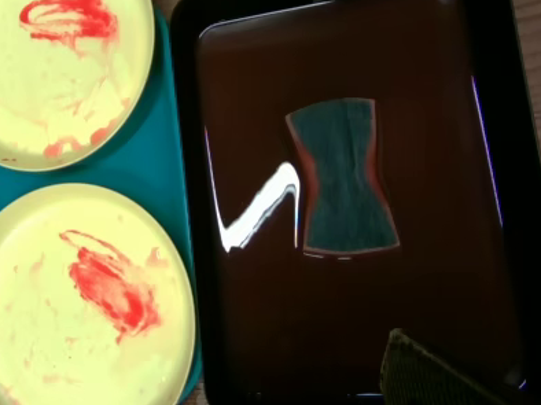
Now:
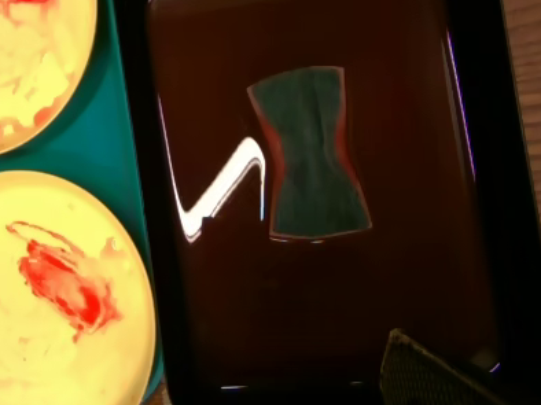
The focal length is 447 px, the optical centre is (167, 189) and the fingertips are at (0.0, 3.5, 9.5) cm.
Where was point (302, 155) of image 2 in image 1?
[335, 177]
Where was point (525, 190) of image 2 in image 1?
out of view
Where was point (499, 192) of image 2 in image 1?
[520, 218]
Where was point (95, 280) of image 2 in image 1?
[139, 286]
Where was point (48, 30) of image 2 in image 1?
[108, 61]
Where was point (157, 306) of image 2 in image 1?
[197, 312]
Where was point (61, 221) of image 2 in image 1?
[110, 231]
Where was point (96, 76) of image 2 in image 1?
[149, 102]
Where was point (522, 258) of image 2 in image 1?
out of view
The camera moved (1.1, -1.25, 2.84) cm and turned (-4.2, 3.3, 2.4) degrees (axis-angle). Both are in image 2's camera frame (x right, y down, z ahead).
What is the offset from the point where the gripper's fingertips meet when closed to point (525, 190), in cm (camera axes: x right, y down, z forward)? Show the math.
In image 1: out of view, so can't triangulate
Depth ≈ 21.7 cm
Right of the camera ≈ 17.6 cm
Down from the camera ≈ 0.1 cm
From the fingertips = (right, down, depth) - fingertips = (17.6, 0.1, 21.7) - (0.0, 3.5, 9.5) = (17.6, -3.4, 12.2) cm
Is that point where the fingertips would close? no
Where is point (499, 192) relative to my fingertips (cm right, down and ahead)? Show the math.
In image 1: (520, 218)
Lens distortion: small
With the camera's turn undone = (520, 218) rotated by (4.2, -3.3, -2.4) degrees = (480, 171)
Shift in y = 171 - 192 = -21 px
Pixels from centre = 171 - 189 = -18 px
Depth = (focal length · move down - pixels from centre · move ahead) / shift = (447 · (-1.25) - (-18) · 2.84) / (-21) = (-558.75 - (-51.12)) / (-21) = -507.63 / (-21) = 24.2 cm
Right of the camera ≈ 18.2 cm
Down from the camera ≈ 0.2 cm
From the fingertips = (right, down, depth) - fingertips = (18.2, 0.2, 24.2) - (0.0, 3.5, 9.5) = (18.2, -3.3, 14.7) cm
Is that point where the fingertips would close? no
